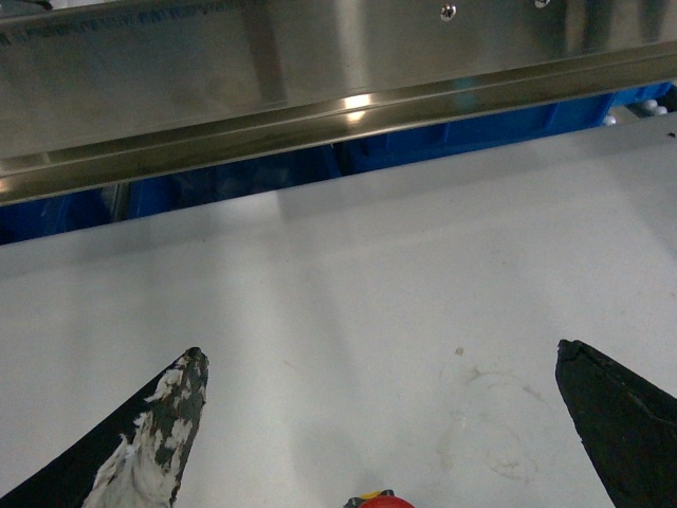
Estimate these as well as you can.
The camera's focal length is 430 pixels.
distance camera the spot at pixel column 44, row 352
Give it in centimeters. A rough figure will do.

29

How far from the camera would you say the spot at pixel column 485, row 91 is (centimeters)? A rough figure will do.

29

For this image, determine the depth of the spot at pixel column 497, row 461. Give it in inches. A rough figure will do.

10

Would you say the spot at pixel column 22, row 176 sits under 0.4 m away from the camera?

Yes.

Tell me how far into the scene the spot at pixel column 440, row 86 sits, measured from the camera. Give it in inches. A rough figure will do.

11

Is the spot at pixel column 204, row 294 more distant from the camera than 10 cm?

Yes.

